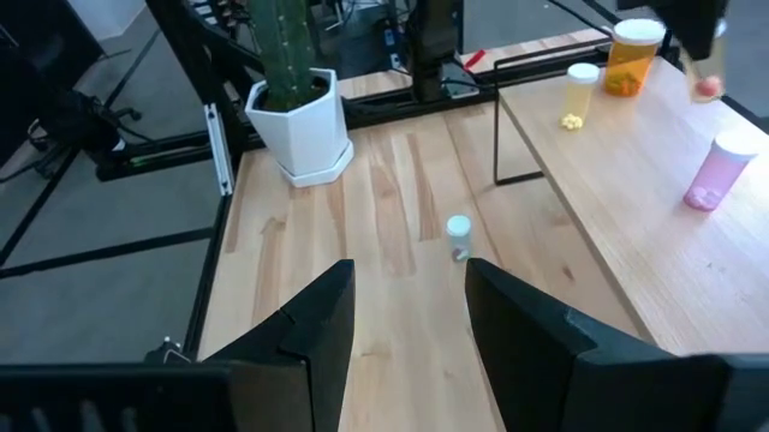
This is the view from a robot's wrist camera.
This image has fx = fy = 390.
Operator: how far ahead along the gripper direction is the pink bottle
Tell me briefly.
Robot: Looks like 17.1 cm.
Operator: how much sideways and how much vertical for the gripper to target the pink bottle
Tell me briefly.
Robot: 23.3 cm right and 0.6 cm up to line up with the pink bottle.
